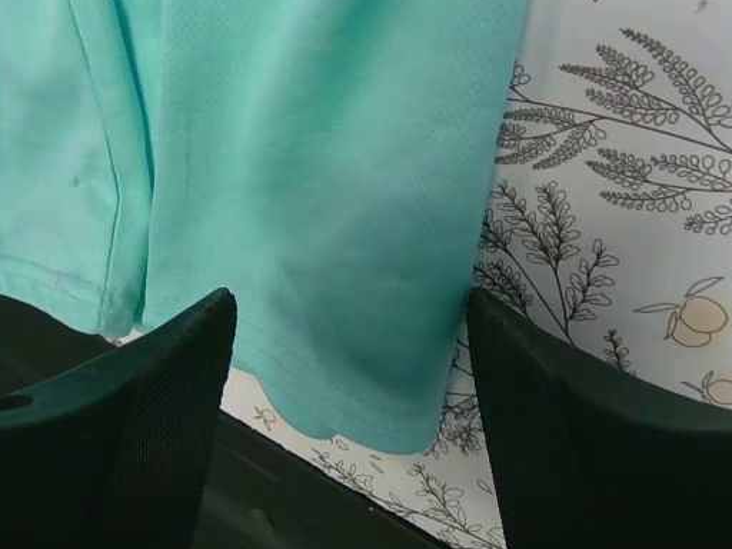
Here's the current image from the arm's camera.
Query: Looking at the image, is the cloth at column 190, row 86 situated on the gripper's left or right?
Result: Left
Query: Would a 3 centimetres advance of the TCP along its approach vector fall short of the cloth at column 190, row 86? Return a boolean.
Result: True
